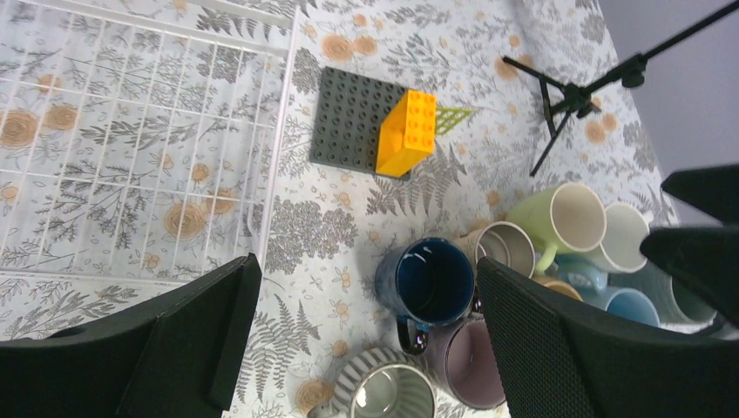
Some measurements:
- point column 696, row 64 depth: 60.2 cm
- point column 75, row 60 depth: 39.9 cm
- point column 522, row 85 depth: 57.4 cm
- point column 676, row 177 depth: 20.5 cm
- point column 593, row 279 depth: 45.1 cm
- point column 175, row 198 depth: 40.3 cm
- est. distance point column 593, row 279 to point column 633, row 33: 50.8 cm
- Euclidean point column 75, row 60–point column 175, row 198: 18.3 cm
